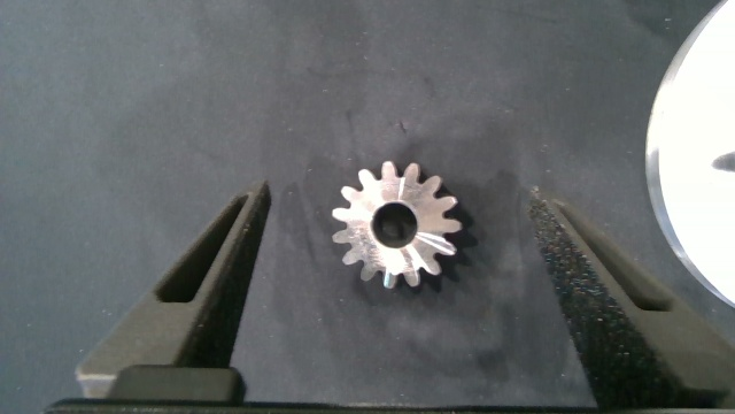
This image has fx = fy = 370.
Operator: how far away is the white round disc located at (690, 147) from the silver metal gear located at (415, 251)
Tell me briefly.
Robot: Around 10.2 centimeters, point to point.
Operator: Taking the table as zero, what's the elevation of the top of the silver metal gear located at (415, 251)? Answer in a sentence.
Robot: Its top is 2.5 centimeters up.
